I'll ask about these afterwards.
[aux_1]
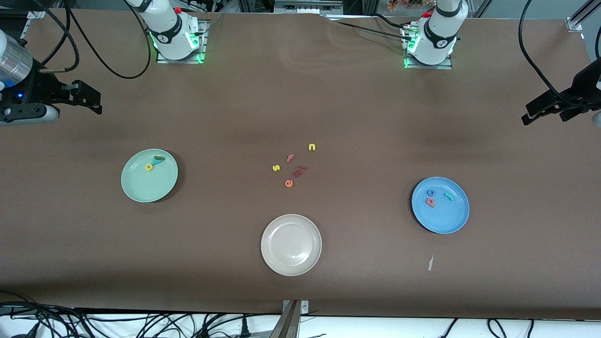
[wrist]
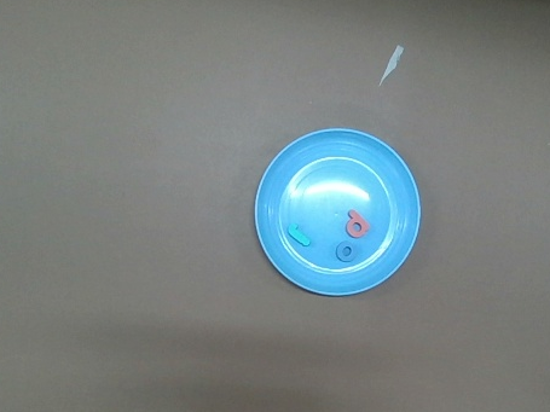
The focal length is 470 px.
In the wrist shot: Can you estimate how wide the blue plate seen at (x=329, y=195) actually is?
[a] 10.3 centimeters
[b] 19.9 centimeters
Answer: b
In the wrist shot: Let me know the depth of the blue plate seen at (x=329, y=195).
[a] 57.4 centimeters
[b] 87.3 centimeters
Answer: a
